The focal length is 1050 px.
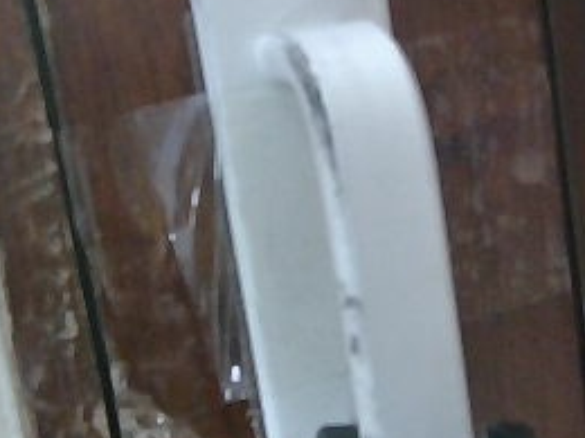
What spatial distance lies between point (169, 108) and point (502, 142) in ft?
0.179

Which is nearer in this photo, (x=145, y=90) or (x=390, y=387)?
(x=390, y=387)

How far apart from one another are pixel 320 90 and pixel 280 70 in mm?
18

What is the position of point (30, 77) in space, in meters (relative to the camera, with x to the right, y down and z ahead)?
(-0.038, -0.020, 0.154)

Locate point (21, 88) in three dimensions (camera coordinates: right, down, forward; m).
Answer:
(-0.039, -0.019, 0.154)

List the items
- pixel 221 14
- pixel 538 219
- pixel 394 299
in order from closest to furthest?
pixel 394 299 → pixel 221 14 → pixel 538 219

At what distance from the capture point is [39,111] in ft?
0.509

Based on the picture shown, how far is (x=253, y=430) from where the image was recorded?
6.58 inches

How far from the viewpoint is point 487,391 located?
0.581 feet

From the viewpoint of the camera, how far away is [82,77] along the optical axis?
0.511ft

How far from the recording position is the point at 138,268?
0.161 meters

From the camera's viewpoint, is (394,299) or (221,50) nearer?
(394,299)

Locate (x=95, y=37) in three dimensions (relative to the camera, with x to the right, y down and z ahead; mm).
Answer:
(-29, -27, 155)

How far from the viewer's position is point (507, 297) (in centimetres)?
17.6

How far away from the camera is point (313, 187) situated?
0.155 meters

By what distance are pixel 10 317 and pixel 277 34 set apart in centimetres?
5.8

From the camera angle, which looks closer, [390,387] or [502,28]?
[390,387]

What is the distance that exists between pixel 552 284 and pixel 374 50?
62mm

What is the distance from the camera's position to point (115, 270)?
0.526 feet

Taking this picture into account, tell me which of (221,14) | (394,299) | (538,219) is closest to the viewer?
(394,299)

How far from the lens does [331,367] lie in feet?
0.520

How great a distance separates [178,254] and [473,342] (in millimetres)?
52
